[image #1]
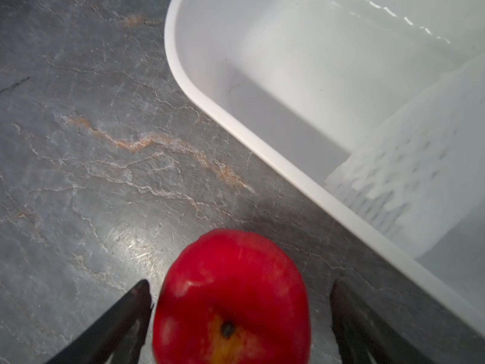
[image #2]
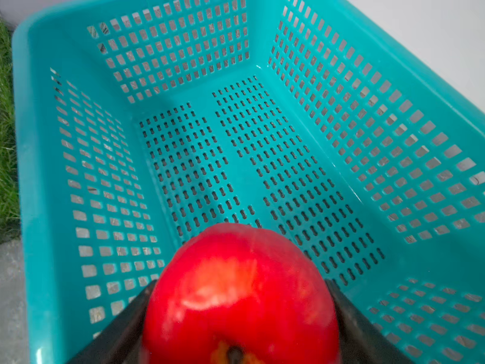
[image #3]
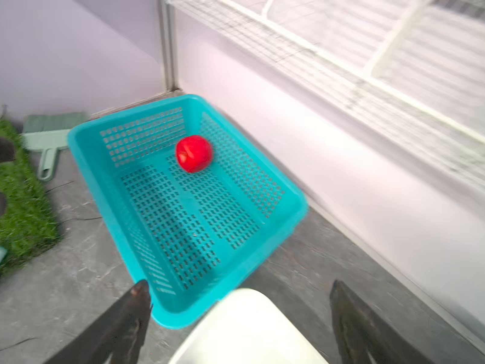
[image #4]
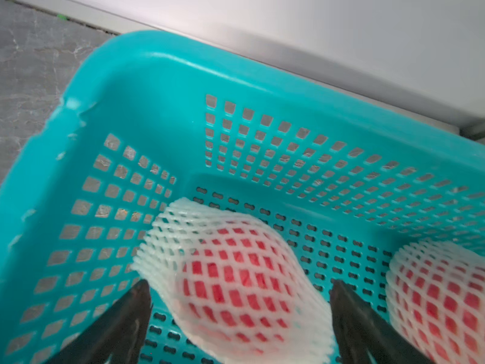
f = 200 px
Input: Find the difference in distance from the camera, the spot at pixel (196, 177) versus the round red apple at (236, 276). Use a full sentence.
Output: The spot at pixel (196, 177) is farther from the camera than the round red apple at (236, 276) by 7.7 centimetres.
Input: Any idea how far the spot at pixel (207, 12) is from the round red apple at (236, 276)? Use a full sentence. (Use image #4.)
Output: As the crow flies, the spot at pixel (207, 12) to the round red apple at (236, 276) is 20.3 centimetres.
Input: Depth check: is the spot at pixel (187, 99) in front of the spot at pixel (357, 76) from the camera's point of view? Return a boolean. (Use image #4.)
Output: True
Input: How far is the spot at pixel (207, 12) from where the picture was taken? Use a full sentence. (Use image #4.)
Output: Looking through the camera, the spot at pixel (207, 12) is about 17.9 centimetres away.
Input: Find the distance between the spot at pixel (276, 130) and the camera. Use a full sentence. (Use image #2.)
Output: The picture puts the spot at pixel (276, 130) at a depth of 25.2 centimetres.
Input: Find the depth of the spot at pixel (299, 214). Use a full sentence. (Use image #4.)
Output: Seen from the camera, the spot at pixel (299, 214) lies at a depth of 18.9 centimetres.
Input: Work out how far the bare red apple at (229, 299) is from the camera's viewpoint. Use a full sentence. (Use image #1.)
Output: The picture puts the bare red apple at (229, 299) at a depth of 8.0 centimetres.
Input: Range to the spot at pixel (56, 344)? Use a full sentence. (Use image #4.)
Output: The spot at pixel (56, 344) lies at roughly 10.1 centimetres from the camera.
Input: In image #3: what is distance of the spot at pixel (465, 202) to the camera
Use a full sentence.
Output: Measured from the camera, the spot at pixel (465, 202) is 29.9 centimetres away.
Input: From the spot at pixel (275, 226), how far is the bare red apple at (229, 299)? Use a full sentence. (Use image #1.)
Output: Going straight from the spot at pixel (275, 226) to the bare red apple at (229, 299) covers 7.0 centimetres.
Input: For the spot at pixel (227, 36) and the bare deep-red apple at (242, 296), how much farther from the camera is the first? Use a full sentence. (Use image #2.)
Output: Taking the bare deep-red apple at (242, 296) as the reference, the spot at pixel (227, 36) is farther away by 18.3 centimetres.
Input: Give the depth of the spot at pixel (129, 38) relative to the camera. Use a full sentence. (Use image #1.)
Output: The z-distance from the camera to the spot at pixel (129, 38) is 17.9 centimetres.
